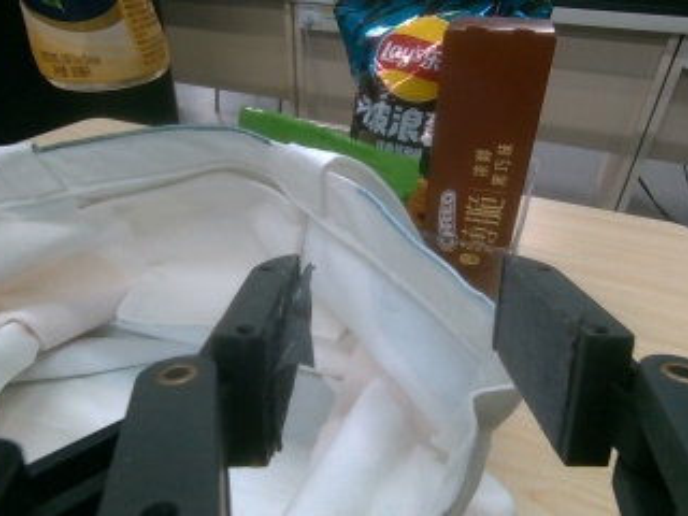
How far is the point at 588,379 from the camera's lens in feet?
0.232

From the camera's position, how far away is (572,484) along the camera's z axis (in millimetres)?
236

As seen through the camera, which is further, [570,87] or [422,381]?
[570,87]

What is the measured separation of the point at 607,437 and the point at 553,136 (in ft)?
5.311

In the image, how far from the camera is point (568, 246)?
0.424m

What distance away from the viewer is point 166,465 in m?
0.050

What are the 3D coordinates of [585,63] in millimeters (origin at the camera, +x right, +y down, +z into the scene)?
(710, -572, 1349)

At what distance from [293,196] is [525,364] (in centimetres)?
15.4

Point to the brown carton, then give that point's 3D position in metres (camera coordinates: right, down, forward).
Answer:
(489, 130), at (0.077, -0.068, 0.245)

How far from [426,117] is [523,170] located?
9.6 centimetres

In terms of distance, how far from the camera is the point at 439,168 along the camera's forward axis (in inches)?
10.44

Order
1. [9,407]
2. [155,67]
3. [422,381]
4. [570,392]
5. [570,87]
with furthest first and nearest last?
[570,87] > [9,407] > [155,67] > [422,381] > [570,392]

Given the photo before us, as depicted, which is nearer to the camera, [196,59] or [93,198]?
[93,198]

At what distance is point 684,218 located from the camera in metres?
1.749

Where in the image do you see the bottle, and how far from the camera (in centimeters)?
[93,41], 21.8 centimeters

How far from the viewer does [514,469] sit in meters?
0.243

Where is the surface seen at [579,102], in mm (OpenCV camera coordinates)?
(723, -479, 1413)

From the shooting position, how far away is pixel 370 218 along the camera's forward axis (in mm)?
180

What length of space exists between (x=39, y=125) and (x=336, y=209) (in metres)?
1.514

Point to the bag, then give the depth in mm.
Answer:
(117, 280), 329 mm
